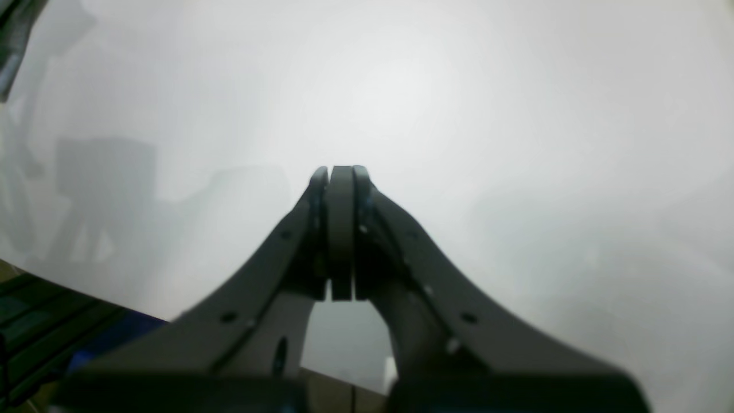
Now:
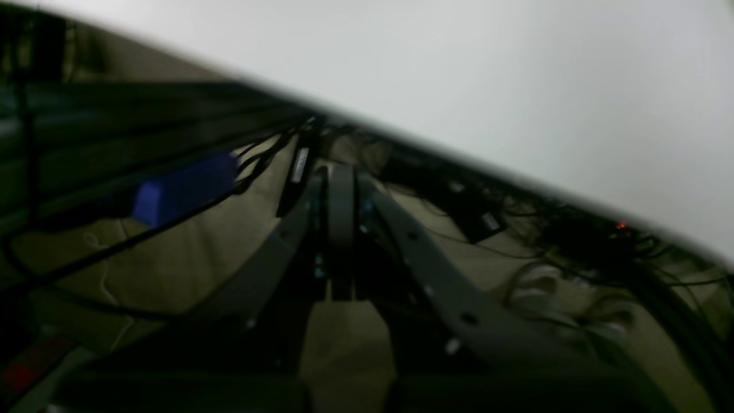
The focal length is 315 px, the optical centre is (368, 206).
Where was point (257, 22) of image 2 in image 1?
[164, 282]
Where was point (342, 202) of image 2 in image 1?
on the gripper
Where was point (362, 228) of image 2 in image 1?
on the gripper
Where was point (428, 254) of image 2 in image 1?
on the gripper
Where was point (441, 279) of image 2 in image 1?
on the gripper
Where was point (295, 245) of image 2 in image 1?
on the gripper
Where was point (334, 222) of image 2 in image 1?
on the gripper
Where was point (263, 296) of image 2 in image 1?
on the gripper
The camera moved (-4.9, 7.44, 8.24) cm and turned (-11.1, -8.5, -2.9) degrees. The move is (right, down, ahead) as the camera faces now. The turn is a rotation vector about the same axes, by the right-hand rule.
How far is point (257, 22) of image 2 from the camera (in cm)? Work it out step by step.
In image 1: (164, 282)
Lens distortion: small
Corrected for the turn = (164, 282) rotated by (11.1, 8.5, 2.9) degrees = (227, 208)
Shift in y = 208 − 22 = 186 px
Pixels from centre = 208 − 206 = 2 px
Depth = (focal length × move down − pixels from centre × move ahead) ÷ shift = (315 × 7.44 − 2 × 8.24) ÷ 186 = (2343.6 − 16.48) ÷ 186 = 2327.12 ÷ 186 = 12.5 cm
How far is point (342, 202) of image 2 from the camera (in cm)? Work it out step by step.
In image 1: it moves with the camera, so can't triangulate
Estimated depth ≈ 9.3 cm
